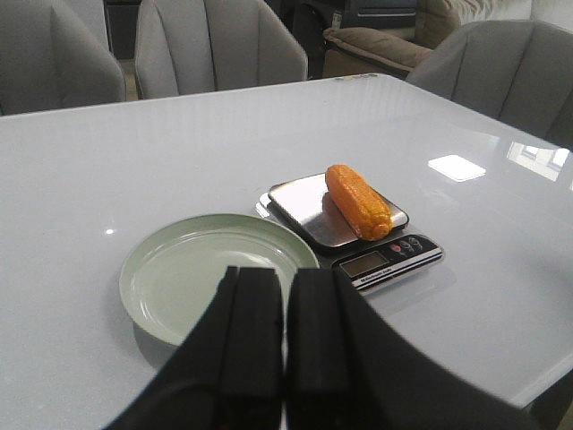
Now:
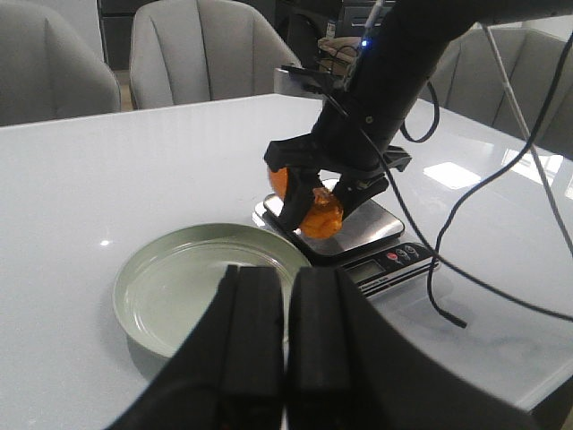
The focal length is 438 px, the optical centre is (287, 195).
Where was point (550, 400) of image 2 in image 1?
[550, 392]
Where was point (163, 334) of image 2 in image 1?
[169, 322]
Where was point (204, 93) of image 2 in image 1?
[209, 84]
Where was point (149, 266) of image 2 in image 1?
[154, 255]
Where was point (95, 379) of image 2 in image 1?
[102, 365]
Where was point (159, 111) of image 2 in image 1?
[164, 101]
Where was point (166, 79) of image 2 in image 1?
[171, 69]
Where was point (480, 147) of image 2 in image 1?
[486, 140]
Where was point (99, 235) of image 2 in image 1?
[105, 223]
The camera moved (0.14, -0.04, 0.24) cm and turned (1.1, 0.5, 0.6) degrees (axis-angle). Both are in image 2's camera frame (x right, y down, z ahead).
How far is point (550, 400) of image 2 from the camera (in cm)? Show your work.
Same point in image 1: (550, 392)
Lens distortion: small
Without the rotation = (550, 392) rotated by (-1.1, -0.5, -0.6) degrees = (549, 398)
Shift in y = 398 − 400 = -2 px, too small to triangulate
Depth by eye ≈ 38.9 cm
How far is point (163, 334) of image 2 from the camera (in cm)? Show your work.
Same point in image 1: (169, 322)
Lens distortion: small
Without the rotation = (169, 322) rotated by (-1.1, -0.5, -0.6) degrees = (166, 333)
Shift in x = 166 − 163 = 3 px, too small to triangulate
Depth by eye ≈ 39.6 cm
